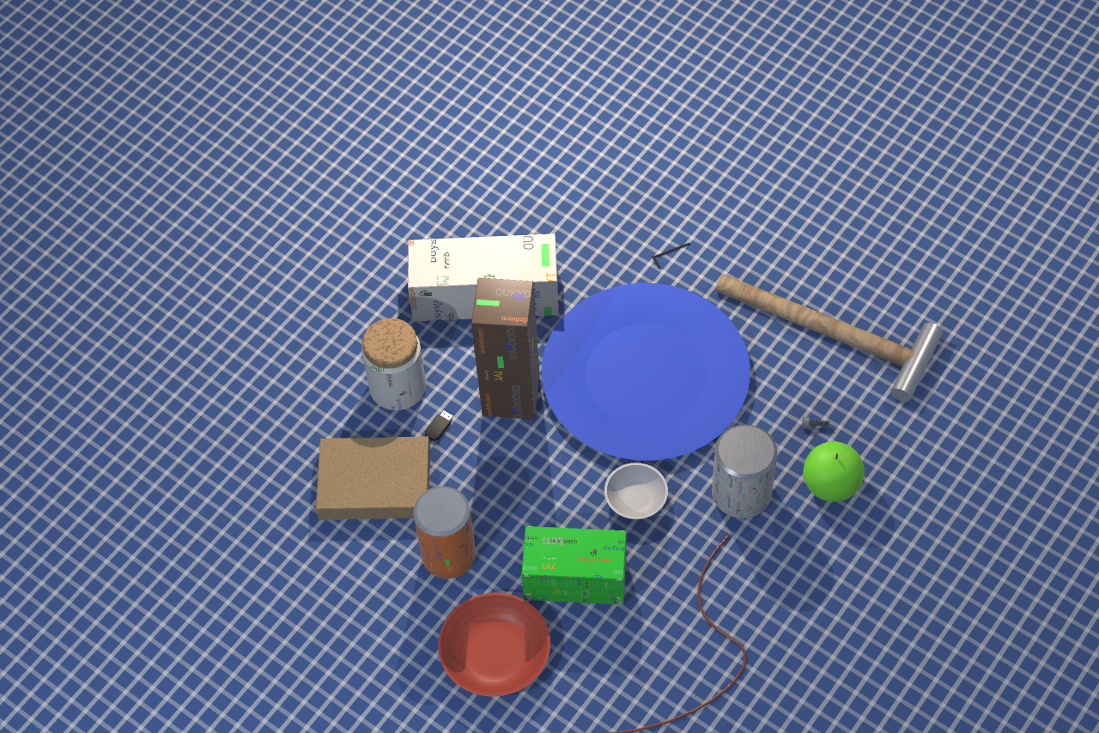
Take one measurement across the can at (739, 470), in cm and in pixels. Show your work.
Real size: about 7.2 cm
Edge pixels: (713, 468), (774, 474)
Size in the image = sqrt((774 - 713)^2 + (474 - 468)^2) = 61 px
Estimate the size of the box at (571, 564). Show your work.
Real size: about 12.0 cm
Edge pixels: (523, 562), (625, 567)
Size in the image = sqrt((625 - 523)^2 + (567 - 562)^2) = 102 px
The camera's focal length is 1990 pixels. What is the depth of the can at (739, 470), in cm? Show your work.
Depth = focal length * real size / size in the image = 1990 * 7.2 / 61 = 234.9 cm
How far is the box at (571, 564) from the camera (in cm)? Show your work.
Depth = focal length * real size / size in the image = 1990 * 12.0 / 102 = 234.1 cm
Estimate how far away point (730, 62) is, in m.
2.823
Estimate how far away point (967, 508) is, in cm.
244.1
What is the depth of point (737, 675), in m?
2.332
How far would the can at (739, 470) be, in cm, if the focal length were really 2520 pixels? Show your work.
Depth = focal length * real size / size in the image = 2520 * 7.2 / 61 = 297.4 cm
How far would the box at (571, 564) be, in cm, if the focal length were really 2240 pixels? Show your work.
Depth = focal length * real size / size in the image = 2240 * 12.0 / 102 = 263.5 cm
